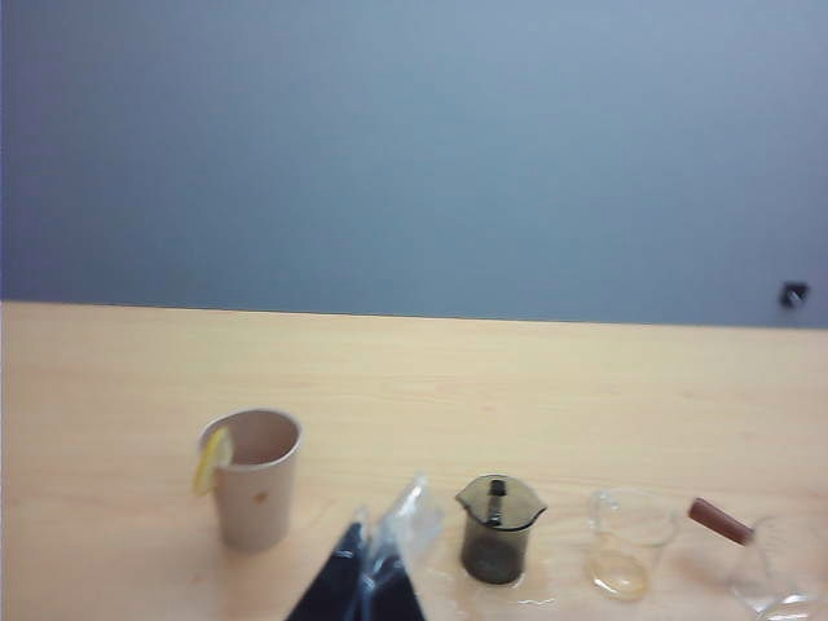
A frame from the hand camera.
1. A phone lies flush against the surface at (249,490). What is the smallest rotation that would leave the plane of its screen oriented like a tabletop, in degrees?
82 degrees
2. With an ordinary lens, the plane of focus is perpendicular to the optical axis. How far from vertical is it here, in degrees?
26 degrees
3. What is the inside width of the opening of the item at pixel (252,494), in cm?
6.5 centimetres
